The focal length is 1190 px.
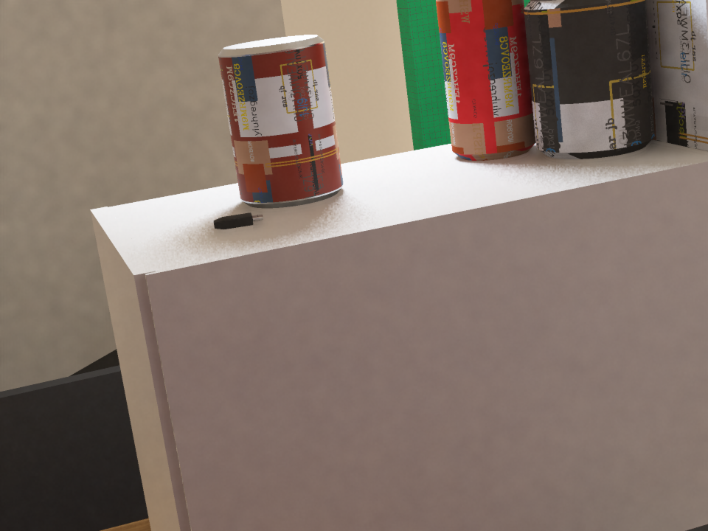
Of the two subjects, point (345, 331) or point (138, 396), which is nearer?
point (345, 331)

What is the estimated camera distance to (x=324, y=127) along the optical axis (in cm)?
81.5

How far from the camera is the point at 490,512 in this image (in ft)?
2.590

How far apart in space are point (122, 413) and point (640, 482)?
0.604m

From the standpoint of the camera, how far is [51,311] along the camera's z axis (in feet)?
14.603

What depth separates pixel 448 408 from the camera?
76.4cm

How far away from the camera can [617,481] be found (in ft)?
2.679

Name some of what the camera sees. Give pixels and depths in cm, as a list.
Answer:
- can (282,121): 79.9 cm

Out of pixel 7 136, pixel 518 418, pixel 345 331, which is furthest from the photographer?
pixel 7 136

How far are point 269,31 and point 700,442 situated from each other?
17.195 feet

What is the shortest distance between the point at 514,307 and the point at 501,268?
2.8 cm

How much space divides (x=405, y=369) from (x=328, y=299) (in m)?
0.070

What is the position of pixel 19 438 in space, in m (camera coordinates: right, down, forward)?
(-0.339, 0.175, 1.209)

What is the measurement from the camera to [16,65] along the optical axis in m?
4.285

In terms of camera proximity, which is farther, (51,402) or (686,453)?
(51,402)

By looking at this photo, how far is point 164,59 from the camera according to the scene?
509.1cm

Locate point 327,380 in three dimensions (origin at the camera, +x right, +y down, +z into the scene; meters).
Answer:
(-0.017, 0.071, 0.733)

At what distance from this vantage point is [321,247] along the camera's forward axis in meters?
0.714
